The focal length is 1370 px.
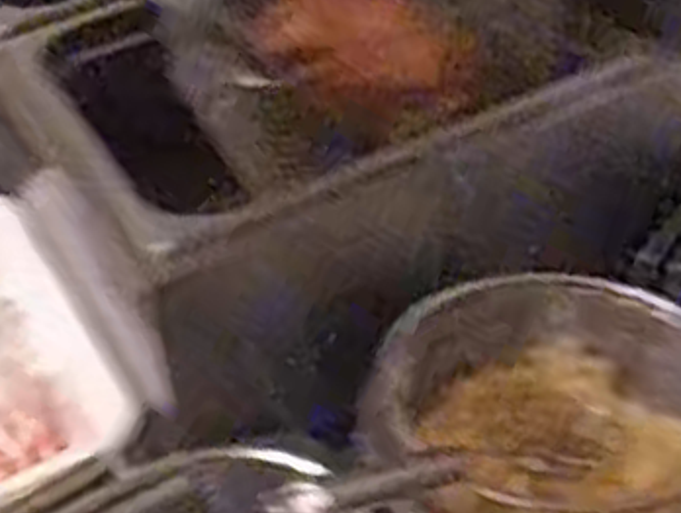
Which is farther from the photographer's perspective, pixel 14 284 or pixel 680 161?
pixel 14 284

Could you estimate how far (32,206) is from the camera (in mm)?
893

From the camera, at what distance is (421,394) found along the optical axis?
2.358 feet

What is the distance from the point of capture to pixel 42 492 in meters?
0.732

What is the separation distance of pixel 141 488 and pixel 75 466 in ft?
0.123

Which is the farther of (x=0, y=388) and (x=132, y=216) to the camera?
(x=0, y=388)

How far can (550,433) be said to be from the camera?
2.425ft

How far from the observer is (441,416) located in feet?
2.373

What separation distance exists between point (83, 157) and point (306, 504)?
0.308 meters

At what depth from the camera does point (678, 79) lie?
0.776 metres

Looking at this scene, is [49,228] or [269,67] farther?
[49,228]

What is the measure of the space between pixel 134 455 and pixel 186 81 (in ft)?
0.732

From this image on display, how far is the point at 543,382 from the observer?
0.736 metres

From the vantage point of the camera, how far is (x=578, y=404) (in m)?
0.736

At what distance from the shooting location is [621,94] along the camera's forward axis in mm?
765

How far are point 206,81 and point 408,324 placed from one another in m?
0.196

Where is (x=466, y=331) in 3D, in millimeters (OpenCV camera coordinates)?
(67, 40, 723)

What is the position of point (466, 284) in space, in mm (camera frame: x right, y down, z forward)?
(66, 15, 719)

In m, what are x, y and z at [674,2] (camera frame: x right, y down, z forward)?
(0.198, -0.150, 0.807)

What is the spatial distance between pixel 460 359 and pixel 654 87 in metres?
0.195

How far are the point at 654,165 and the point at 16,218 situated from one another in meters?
0.418
